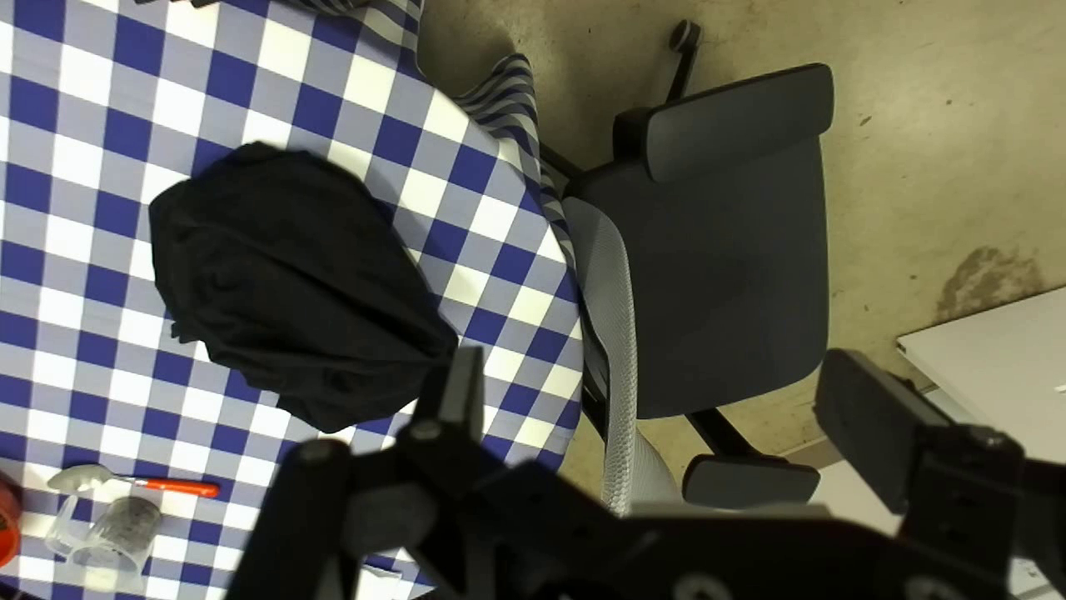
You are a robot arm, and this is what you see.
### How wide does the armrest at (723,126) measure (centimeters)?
10.7 centimeters, roughly.

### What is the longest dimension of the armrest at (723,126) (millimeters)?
I make the armrest at (723,126) about 274 millimeters.

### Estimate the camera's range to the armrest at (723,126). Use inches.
Roughly 32.3 inches from the viewpoint.

